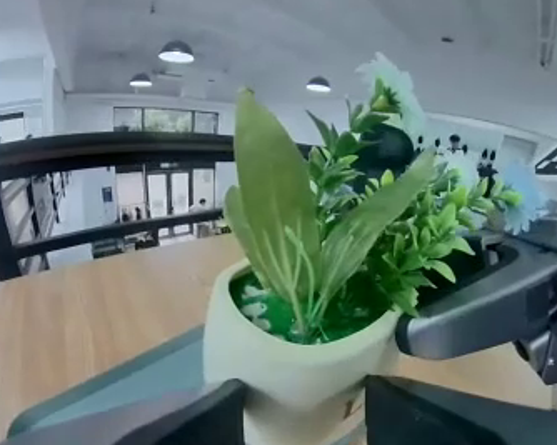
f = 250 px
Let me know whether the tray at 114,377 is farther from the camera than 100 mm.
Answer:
yes
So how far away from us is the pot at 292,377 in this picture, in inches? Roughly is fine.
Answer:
3 in
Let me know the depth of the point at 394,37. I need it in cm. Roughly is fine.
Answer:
441 cm
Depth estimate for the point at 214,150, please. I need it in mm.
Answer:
711 mm
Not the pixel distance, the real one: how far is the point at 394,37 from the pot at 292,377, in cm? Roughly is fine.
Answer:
630 cm
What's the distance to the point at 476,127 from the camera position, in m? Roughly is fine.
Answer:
4.89 m
